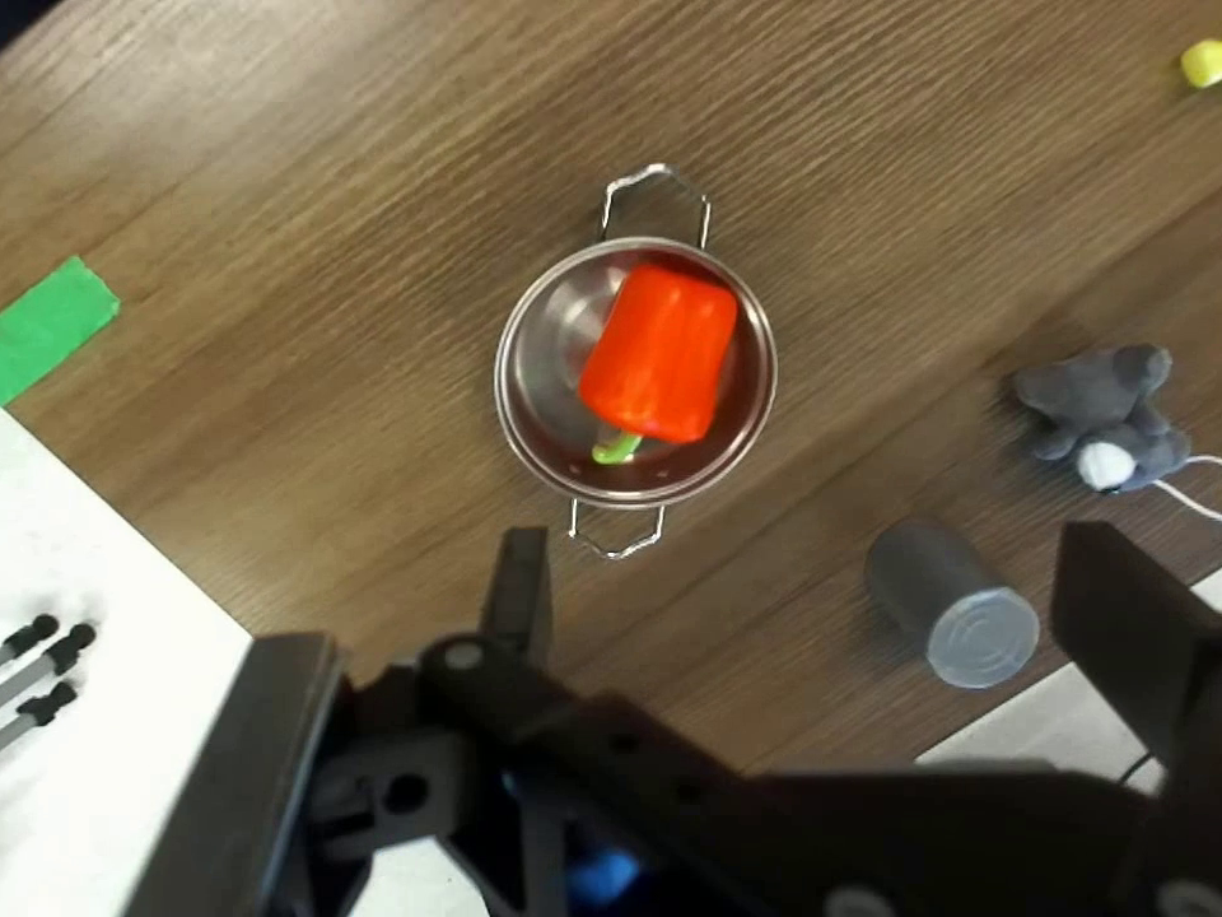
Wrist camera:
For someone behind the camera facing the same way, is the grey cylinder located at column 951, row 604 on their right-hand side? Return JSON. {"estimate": "yes"}
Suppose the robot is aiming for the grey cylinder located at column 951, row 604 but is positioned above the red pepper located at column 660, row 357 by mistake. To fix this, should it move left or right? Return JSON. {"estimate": "right"}
